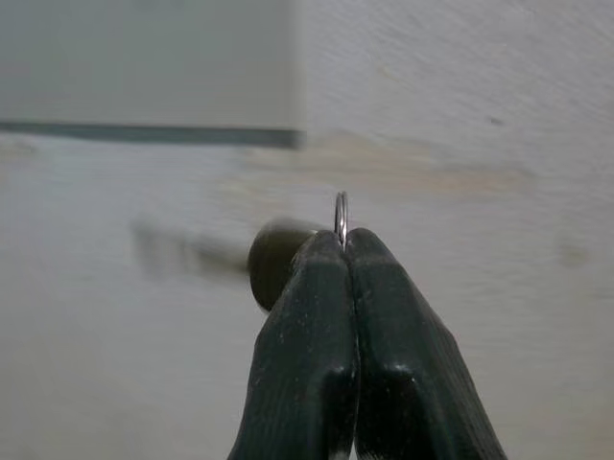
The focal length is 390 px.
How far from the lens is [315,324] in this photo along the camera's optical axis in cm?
6.2

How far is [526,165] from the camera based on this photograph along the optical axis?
201 millimetres

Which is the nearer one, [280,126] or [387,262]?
[387,262]

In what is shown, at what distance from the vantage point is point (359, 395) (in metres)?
0.06

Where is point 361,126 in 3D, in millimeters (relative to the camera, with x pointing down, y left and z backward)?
(-55, -29, -211)

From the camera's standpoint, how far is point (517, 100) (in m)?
0.19

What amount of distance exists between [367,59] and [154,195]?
167mm

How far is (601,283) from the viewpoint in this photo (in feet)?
0.72

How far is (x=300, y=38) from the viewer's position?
0.648 ft

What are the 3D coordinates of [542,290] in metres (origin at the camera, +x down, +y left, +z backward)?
(0.039, -0.141, -0.229)

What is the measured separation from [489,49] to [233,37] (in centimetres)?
12.9

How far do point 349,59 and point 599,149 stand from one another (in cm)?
13.2

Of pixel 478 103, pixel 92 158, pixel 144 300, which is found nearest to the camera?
pixel 478 103

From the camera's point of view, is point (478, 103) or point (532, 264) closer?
point (478, 103)

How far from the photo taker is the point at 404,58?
7.53 inches

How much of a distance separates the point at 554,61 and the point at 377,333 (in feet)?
0.60

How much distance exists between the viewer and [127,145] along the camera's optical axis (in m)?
0.26
